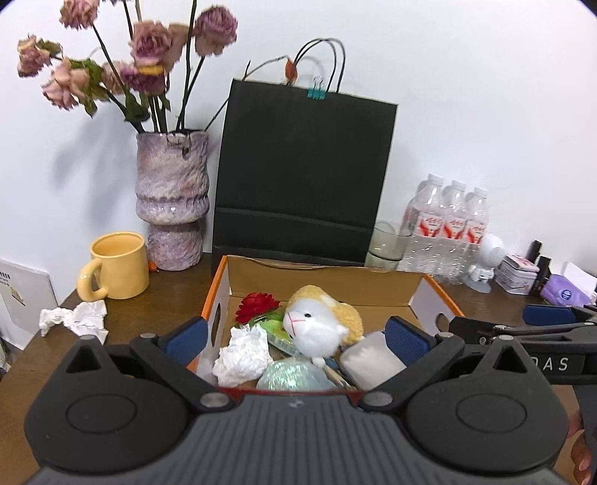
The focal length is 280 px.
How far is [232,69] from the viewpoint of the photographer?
420 millimetres

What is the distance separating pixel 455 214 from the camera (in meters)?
0.502

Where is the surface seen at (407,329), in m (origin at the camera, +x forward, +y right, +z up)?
(0.118, 0.051, -0.037)

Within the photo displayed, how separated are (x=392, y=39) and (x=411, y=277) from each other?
449mm

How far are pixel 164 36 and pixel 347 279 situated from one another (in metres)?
0.421

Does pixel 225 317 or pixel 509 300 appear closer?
pixel 225 317

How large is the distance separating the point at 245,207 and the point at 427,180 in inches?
14.02

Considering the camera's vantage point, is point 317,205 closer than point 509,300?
Yes

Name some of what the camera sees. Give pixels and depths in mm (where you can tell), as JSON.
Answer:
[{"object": "red flower", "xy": [258, 304], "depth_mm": 344}, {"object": "black paper bag", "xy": [302, 175], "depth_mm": 406}, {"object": "open cardboard box", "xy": [320, 278]}, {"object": "crumpled white tissue", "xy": [244, 354], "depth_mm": 268}, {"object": "white pouch", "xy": [371, 360], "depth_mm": 279}, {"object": "yellow mug", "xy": [115, 265], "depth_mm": 338}]

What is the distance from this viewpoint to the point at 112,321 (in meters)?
0.320

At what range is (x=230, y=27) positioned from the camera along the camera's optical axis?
0.257 metres

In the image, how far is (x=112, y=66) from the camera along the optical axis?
28.4 cm

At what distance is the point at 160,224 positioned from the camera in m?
0.408

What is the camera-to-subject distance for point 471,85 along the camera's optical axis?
42.7cm

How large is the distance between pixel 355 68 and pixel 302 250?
0.349m

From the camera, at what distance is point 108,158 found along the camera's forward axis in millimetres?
474

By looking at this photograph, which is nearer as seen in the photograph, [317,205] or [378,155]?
[378,155]

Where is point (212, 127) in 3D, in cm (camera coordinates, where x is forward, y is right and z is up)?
(45.7, -15.5, 22.3)
